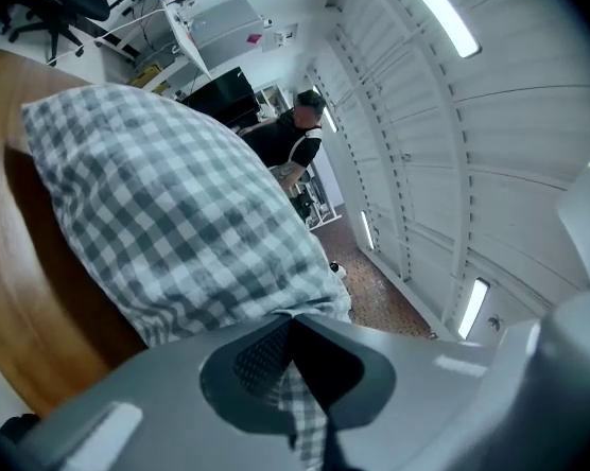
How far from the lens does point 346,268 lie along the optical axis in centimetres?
459.7

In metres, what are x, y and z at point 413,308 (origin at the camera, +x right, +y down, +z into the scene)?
(2.432, 1.475, 2.746)

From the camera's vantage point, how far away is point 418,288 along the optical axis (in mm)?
3039

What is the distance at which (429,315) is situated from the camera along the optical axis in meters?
2.43

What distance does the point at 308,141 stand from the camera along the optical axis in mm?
1060

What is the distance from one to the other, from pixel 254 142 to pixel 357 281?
4.01 m

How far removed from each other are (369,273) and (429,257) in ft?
5.82

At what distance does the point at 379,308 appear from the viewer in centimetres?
312.4

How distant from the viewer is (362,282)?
392.6 cm

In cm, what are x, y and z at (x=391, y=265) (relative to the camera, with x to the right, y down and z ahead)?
(255.3, 79.6, 393.1)

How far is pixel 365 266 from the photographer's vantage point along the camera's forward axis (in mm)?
4371

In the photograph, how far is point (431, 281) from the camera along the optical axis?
257.2cm

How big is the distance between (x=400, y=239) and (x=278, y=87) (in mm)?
4111

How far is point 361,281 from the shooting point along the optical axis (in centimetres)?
397.3

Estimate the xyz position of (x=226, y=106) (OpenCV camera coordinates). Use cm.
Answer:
(-59.2, -114.7, 113.8)
